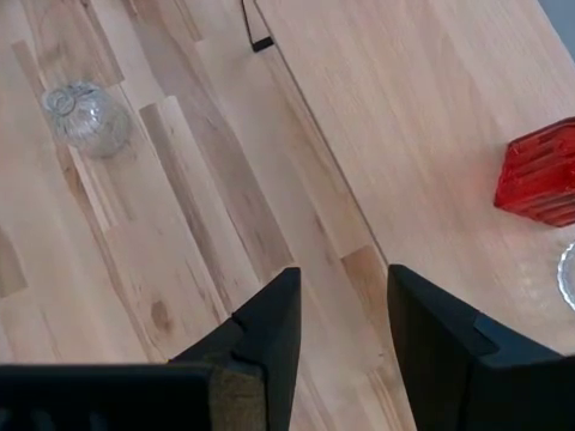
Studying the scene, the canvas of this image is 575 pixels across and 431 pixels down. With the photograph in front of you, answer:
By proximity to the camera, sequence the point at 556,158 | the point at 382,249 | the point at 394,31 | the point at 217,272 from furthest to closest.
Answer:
the point at 217,272 → the point at 394,31 → the point at 382,249 → the point at 556,158

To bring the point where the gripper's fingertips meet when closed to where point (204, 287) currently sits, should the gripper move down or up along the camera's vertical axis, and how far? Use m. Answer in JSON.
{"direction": "down", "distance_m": 0.058}

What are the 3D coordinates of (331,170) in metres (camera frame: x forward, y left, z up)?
(0.429, -0.049, 0.050)

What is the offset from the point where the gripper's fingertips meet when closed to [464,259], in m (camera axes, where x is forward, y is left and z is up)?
(0.158, -0.108, -0.012)

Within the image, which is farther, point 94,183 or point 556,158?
point 94,183

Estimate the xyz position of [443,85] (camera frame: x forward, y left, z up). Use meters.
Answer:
(0.284, -0.117, 0.097)

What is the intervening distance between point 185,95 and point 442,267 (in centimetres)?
33.8

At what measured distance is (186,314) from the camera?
41.6 cm

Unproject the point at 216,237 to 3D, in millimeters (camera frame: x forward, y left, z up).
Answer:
(425, 76, -24)

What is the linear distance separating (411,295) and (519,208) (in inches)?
8.56

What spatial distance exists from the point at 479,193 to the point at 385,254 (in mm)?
82

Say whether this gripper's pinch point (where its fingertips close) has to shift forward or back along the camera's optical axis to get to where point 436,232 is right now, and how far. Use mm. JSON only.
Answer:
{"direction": "forward", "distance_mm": 161}

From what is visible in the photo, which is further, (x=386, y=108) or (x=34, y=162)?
(x=34, y=162)

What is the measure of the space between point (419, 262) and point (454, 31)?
17.8 centimetres

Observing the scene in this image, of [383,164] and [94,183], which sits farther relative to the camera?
[94,183]

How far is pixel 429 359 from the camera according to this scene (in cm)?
7.4

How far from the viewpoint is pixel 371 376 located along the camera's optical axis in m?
0.397

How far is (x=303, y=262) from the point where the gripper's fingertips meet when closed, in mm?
310

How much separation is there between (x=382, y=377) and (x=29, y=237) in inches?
16.06

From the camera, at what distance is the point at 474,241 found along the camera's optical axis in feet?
0.876

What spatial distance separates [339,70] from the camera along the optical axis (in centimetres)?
29.0

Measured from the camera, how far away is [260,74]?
1.471ft

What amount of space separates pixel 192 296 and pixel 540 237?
327 millimetres

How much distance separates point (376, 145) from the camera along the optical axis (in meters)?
0.281

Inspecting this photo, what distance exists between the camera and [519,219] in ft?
0.876

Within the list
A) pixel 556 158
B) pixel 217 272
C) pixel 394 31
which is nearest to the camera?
pixel 556 158

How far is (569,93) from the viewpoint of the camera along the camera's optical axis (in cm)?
27.7
